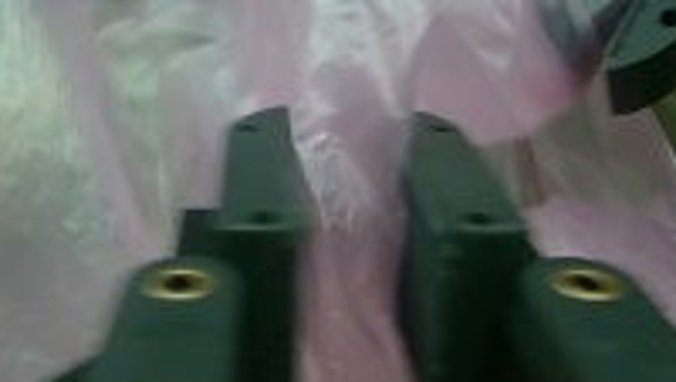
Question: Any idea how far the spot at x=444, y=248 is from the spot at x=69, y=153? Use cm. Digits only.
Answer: 7

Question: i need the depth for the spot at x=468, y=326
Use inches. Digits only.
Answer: 3

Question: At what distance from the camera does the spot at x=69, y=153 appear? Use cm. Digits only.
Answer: 12

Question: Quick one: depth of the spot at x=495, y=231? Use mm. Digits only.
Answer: 76

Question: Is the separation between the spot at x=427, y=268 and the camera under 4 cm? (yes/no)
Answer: no

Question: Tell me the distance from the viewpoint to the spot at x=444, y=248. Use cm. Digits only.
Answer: 8

